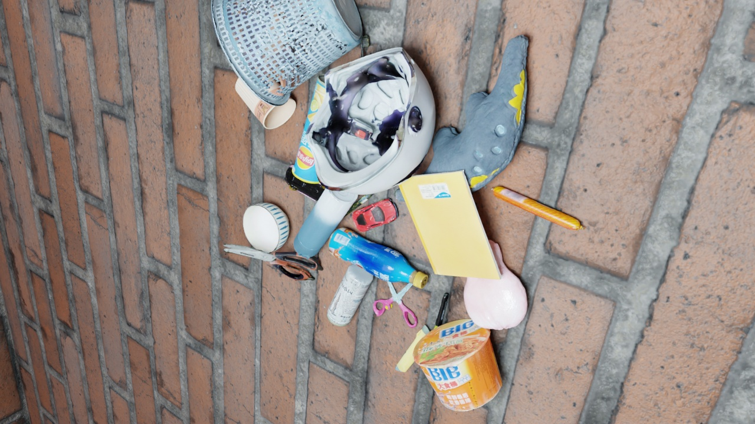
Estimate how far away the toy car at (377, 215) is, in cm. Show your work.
Opposite edges: (354, 223), (396, 207)
True size across the view ≈ 9.1 cm
Size in pixels = √((396 − 354)² + (223 − 207)²) = 45 px
Focal length ≈ 540 px
Depth = focal length × true size ÷ size in pixels = 540 × 9.1 ÷ 45 = 109.2 cm
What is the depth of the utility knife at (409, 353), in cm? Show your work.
Opposite edges: (428, 327), (399, 371)
True size across the view ≈ 11.1 cm
Size in pixels = √((428 − 399)² + (371 − 327)²) = 53 px
Depth = focal length × true size ÷ size in pixels = 540 × 11.1 ÷ 53 = 113.1 cm
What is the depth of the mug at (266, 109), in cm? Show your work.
Opposite edges: (234, 86), (295, 111)
True size across the view ≈ 13.4 cm
Size in pixels = √((295 − 234)² + (111 − 86)²) = 66 px
Depth = focal length × true size ÷ size in pixels = 540 × 13.4 ÷ 66 = 109.6 cm
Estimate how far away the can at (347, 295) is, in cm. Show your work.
Opposite edges: (363, 268), (333, 324)
True size across the view ≈ 13.6 cm
Size in pixels = √((363 − 333)² + (324 − 268)²) = 64 px
Depth = focal length × true size ÷ size in pixels = 540 × 13.6 ÷ 64 = 114.8 cm
